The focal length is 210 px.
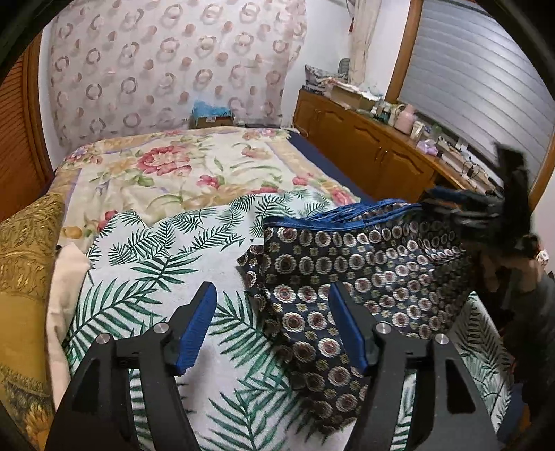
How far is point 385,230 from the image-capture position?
189 millimetres

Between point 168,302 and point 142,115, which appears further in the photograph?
point 142,115

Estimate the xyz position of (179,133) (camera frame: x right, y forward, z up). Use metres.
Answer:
(-0.506, 1.007, 0.546)

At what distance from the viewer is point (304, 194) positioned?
0.747 meters

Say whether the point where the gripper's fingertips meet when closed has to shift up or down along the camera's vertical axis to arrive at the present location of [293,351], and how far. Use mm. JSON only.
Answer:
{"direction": "down", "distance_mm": 48}

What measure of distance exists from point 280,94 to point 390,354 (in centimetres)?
213.3

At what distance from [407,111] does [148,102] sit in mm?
2038

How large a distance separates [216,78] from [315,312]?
190.2 cm

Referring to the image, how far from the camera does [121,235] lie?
41.9 centimetres

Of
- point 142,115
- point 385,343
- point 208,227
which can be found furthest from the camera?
point 142,115

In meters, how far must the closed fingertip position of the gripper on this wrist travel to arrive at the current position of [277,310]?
0.031

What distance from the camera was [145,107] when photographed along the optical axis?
128.8 cm

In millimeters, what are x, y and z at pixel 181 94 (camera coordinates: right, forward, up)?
(-745, 1368, 1140)

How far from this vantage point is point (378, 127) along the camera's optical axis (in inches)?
47.68

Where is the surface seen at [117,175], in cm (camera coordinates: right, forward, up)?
(-60.7, 65.8, 22.8)

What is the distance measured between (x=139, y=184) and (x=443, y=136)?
194.5cm

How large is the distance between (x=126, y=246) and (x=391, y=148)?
147.6 cm

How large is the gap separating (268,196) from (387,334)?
0.579m

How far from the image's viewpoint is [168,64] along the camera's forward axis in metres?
1.129

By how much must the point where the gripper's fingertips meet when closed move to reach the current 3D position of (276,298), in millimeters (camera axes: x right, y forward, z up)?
(3, 28, -15)

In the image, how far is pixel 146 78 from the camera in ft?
3.678

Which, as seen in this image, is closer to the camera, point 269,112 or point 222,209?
point 222,209

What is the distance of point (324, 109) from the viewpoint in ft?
5.261

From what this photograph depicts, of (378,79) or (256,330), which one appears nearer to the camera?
(256,330)

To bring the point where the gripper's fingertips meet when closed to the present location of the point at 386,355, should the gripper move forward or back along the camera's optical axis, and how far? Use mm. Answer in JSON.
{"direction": "back", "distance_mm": 73}

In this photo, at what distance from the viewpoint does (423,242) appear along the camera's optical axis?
0.648 feet

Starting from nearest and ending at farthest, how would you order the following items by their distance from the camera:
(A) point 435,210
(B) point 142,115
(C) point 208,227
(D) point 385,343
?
1. (D) point 385,343
2. (A) point 435,210
3. (C) point 208,227
4. (B) point 142,115
